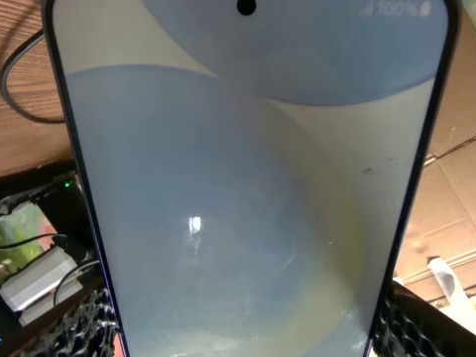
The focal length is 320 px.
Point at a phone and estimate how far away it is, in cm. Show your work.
Pixel: (250, 198)
Edges: (82, 178), (419, 178)
Span in the image = 419 − 82 = 337 px
Actual span ≈ 7.5 cm
Distance = focal length × actual span ÷ span in the image = 320 × 7.5 ÷ 337 = 7.1 cm
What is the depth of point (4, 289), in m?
0.54
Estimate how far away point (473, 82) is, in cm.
78.6
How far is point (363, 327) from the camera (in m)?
0.09
